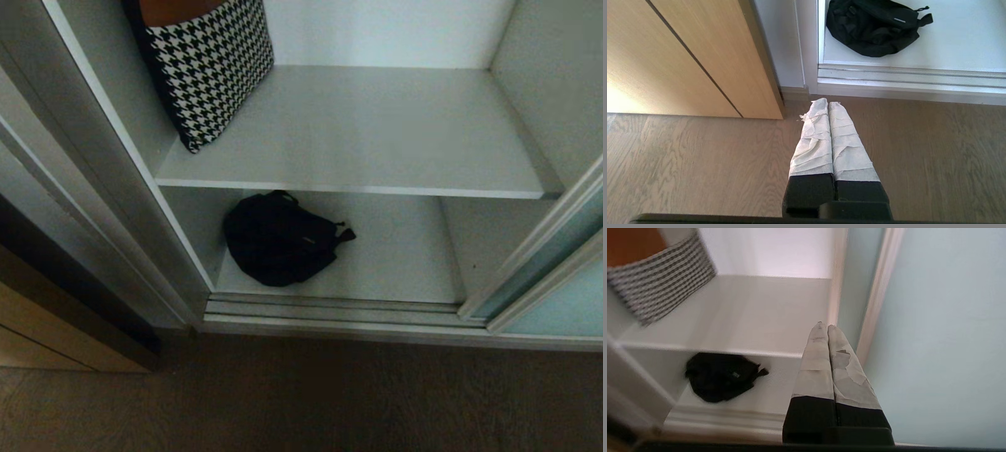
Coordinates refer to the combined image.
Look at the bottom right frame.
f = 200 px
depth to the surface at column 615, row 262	574 millimeters
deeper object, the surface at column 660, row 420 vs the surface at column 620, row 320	the surface at column 660, row 420
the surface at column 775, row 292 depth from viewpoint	867 millimeters
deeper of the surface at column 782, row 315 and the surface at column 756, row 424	the surface at column 756, row 424
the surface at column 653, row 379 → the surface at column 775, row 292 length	647 millimeters
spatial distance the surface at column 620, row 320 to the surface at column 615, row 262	210 millimeters
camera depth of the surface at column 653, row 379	846 millimeters
